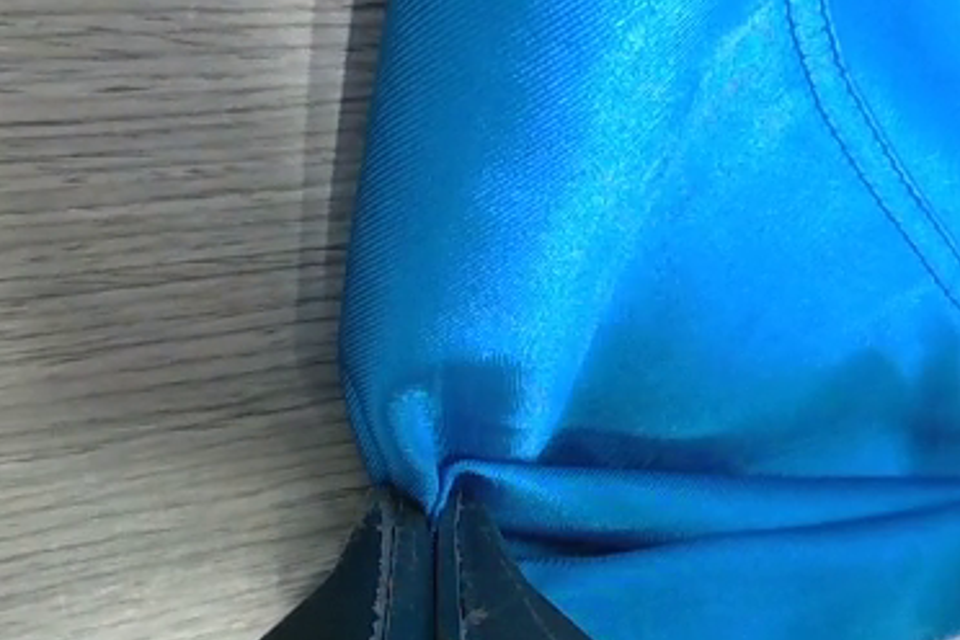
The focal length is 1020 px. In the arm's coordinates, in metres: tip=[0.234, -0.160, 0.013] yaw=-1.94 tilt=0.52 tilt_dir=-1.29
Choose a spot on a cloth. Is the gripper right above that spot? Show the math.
Cloth: at (819, 187)
Spot straight below the gripper: (419, 502)
Error right in the picture ~ 0.063 m
Error up in the picture ~ 0.042 m
Picture right, in the arm's axes = (cos(yaw), sin(yaw)) = (cos(-1.94), sin(-1.94)) = (-0.361, -0.933)
Picture up, in the arm's axes = (-sin(yaw), cos(yaw)) = (0.933, -0.361)
Move = error right * picture right + error up * picture up = 0.063 * (-0.361, -0.933) + 0.042 * (0.933, -0.361) = (0.016, -0.074) m
Goal = tip + move = (0.234, -0.160) + (0.016, -0.074) = (0.250, -0.234) m
Distance to move = sqrt(0.016**2 + (-0.074)**2) = 0.076 m
Lined up (within 0.02 m)? 0.076 >= 0.02, so no
